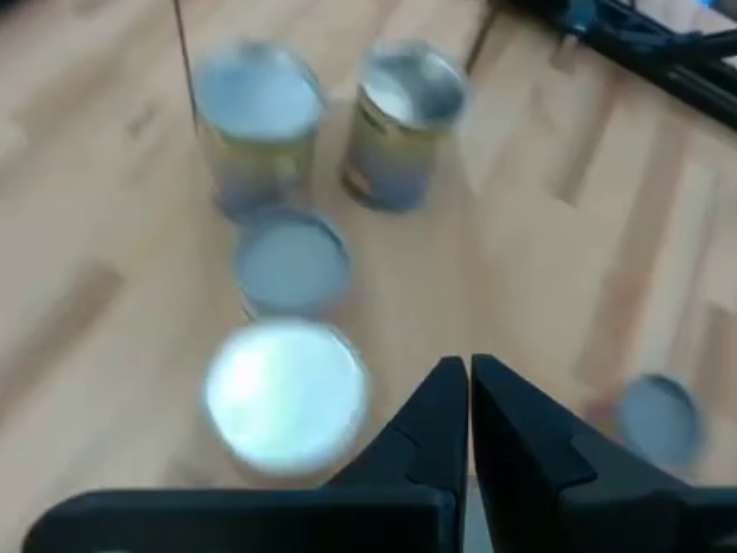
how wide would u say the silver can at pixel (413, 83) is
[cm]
about 5.4 centimetres
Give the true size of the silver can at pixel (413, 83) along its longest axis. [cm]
about 11.1 centimetres
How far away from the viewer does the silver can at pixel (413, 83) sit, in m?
about 0.324 metres
